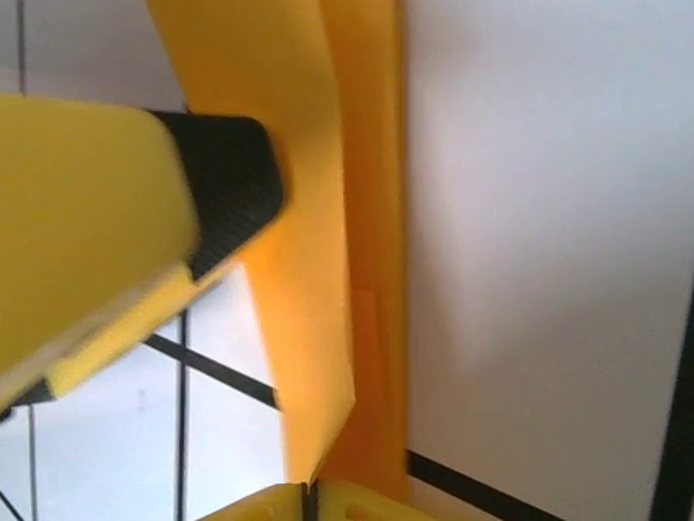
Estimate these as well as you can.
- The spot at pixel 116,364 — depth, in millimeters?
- roughly 162 mm
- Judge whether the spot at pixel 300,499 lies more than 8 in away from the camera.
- no
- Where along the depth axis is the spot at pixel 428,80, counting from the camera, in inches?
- roughly 3.5 in
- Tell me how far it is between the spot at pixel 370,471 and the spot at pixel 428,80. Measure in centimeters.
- roughly 6.0 cm
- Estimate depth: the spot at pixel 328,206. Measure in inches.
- roughly 3.7 in
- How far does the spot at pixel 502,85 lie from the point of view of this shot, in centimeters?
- roughly 8.2 cm
